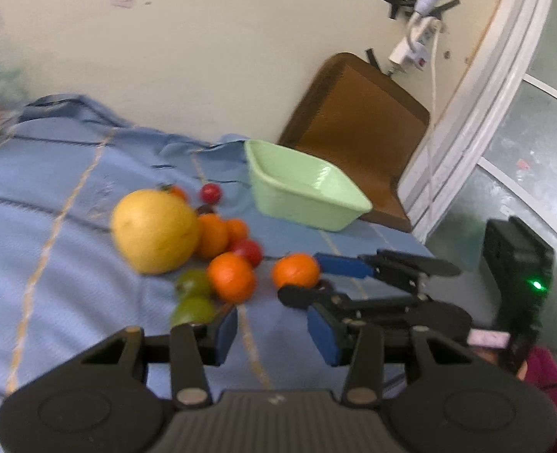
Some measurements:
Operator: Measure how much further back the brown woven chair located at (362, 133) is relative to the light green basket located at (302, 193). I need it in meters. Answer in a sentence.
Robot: That's about 0.226 m.
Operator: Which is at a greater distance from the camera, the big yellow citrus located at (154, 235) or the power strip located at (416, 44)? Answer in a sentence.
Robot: That would be the power strip.
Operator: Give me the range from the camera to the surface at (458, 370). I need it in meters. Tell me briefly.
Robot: 0.059 m or so.
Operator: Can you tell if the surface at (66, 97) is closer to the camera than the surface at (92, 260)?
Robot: No
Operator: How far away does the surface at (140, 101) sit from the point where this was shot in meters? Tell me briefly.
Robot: Depth: 0.387 m.
